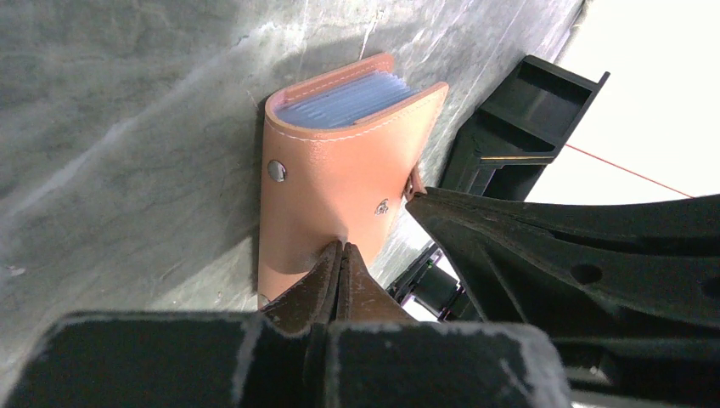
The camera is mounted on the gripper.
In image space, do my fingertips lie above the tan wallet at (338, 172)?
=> no
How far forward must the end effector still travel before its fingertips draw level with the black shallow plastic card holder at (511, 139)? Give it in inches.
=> 6.2 in
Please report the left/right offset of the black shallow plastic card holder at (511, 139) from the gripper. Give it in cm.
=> 13.2 cm right
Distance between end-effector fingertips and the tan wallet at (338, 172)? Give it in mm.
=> 45 mm
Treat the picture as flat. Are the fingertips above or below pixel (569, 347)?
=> above
